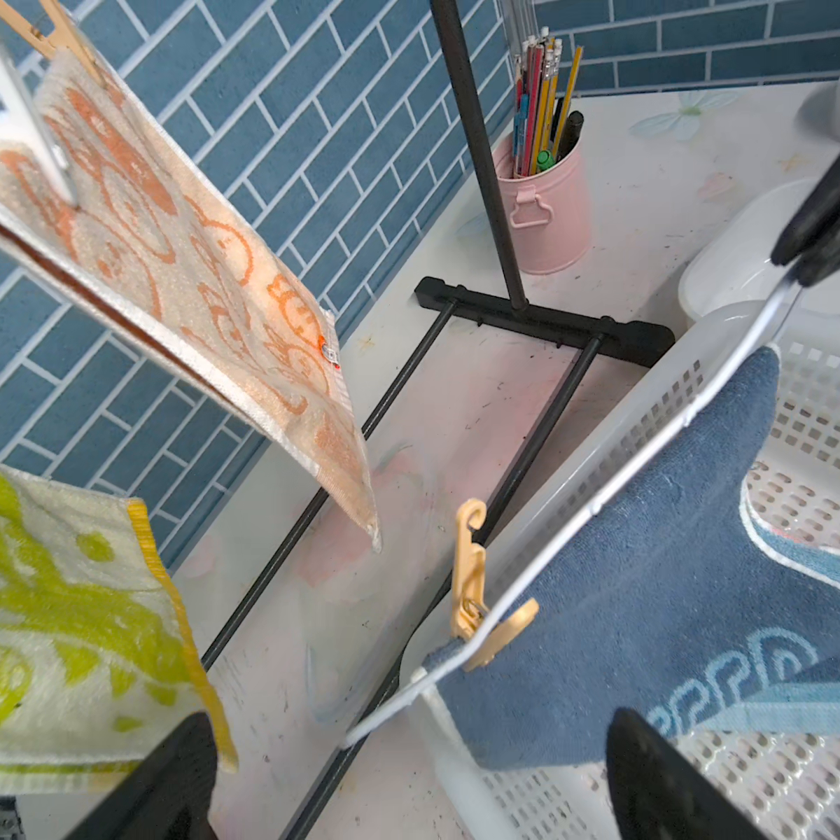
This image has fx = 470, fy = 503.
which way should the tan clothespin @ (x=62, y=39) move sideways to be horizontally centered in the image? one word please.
right
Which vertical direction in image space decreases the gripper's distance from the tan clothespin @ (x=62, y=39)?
up
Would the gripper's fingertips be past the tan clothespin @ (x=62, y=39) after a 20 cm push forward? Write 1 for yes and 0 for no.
0
